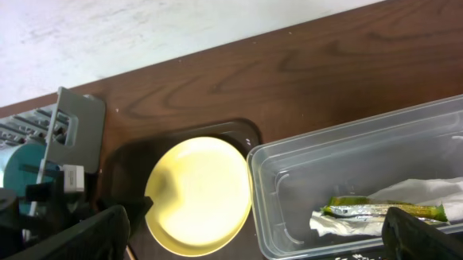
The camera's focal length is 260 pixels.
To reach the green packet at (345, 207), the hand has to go right.
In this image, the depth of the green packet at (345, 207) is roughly 33 cm.
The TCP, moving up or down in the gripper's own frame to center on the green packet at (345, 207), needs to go 15 cm down.
